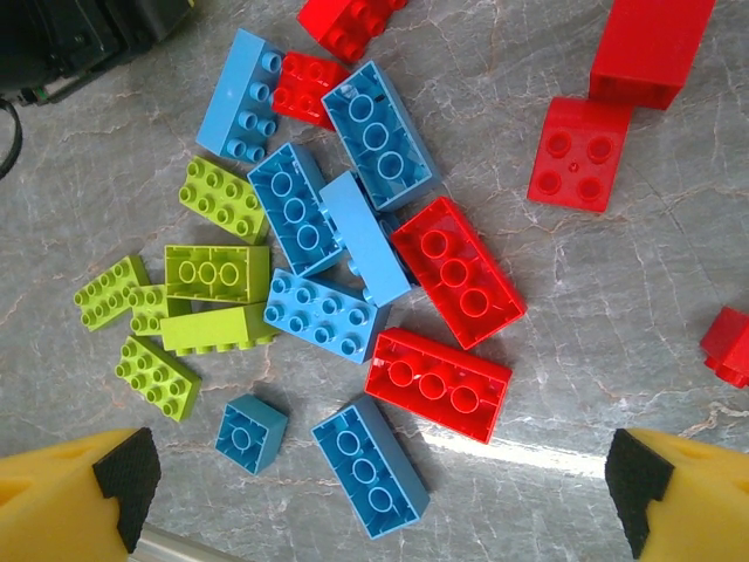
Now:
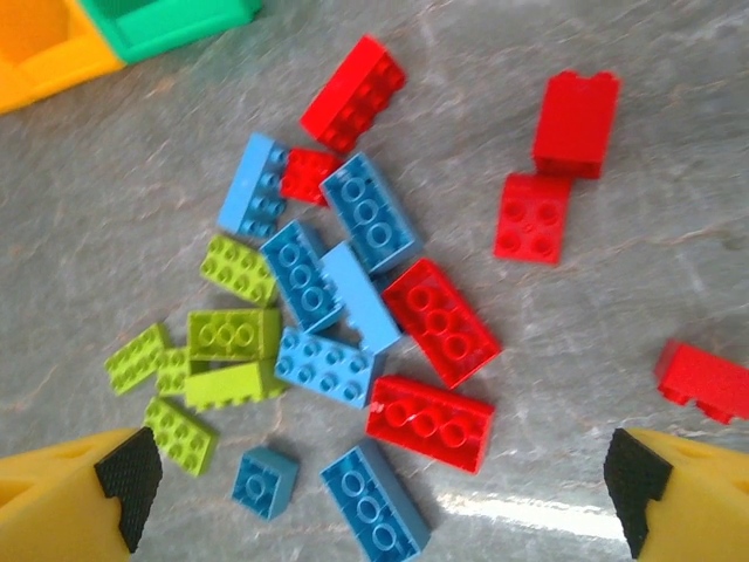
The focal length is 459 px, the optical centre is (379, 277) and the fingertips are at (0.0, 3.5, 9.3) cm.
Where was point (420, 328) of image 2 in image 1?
[433, 278]
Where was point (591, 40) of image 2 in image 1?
out of view
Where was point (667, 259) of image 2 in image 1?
[737, 213]
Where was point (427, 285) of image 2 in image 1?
[444, 229]
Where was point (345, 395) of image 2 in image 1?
[343, 348]
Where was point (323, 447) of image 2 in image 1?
[316, 400]
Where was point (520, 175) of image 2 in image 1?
[567, 99]
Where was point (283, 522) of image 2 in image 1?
[271, 473]
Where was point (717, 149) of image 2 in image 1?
out of view
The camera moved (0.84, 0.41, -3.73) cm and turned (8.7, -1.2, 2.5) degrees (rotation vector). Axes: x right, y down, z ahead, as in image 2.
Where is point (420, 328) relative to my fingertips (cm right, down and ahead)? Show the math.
Same point in image 1: (433, 278)
Lens distortion: small
With the camera's turn undone = (433, 278) rotated by (-8.7, 1.2, -2.5) degrees = (445, 346)
Disparity in x = 445 - 420 = 25 px
Pixels from centre = 445 - 379 = 66 px
Depth = (focal length * move right - pixels from centre * move ahead) / disparity = (459 * 0.84 - 66 * (-3.73)) / 25 = (385.56 - (-246.18)) / 25 = 631.74 / 25 = 25.3 cm
Right of the camera = (x - centre x) * depth / focal length = (420 - 379) * 25.3 / 459 = 2.3 cm
Down from the camera = (y - centre y) * depth / focal length = (328 - 277) * 25.3 / 459 = 2.8 cm
Offset = (right, down, depth) - fingertips = (2.3, 2.8, 25.3) - (0.0, 3.5, 9.3) = (2.3, -0.7, 16.0) cm
Between the fingers? no
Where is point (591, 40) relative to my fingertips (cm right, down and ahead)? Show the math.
Same point in image 1: out of view, so can't triangulate
Depth ≈ 23.7 cm
Right of the camera ≈ 11.1 cm
Down from the camera ≈ -12.4 cm
Offset = (right, down, depth) - fingertips = (11.1, -12.4, 23.7) - (0.0, 3.5, 9.3) = (11.1, -15.9, 14.4) cm
Between the fingers? no
